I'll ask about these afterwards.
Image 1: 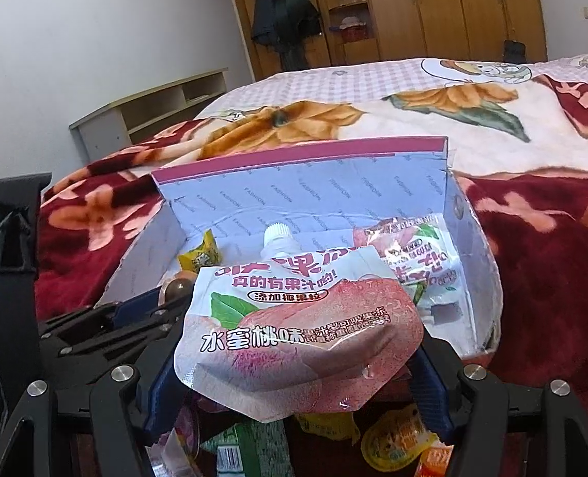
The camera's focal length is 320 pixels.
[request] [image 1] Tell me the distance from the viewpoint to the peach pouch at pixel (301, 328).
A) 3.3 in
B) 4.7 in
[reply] A)
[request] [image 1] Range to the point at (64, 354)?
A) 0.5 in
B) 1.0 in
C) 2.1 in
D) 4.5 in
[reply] D)
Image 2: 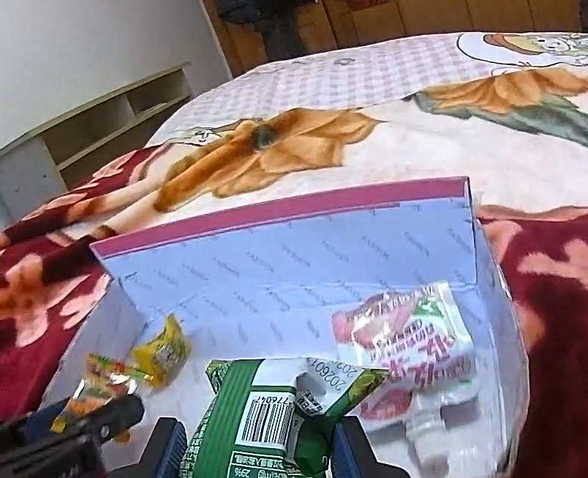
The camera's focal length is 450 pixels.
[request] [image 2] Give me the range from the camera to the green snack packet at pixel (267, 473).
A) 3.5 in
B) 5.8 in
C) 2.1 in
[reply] A)
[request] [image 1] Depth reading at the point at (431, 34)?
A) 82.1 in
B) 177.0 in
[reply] A)
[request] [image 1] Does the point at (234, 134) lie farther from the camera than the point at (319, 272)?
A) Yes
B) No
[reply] A)
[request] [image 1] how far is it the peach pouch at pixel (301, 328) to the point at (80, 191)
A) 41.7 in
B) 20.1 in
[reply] B)
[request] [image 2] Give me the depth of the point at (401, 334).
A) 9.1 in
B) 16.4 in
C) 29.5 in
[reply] A)
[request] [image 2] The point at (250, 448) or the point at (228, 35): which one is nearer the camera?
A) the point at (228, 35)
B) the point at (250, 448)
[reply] B)
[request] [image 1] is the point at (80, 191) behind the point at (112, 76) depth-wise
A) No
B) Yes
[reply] A)
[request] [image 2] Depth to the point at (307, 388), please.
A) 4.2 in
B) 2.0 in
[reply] A)
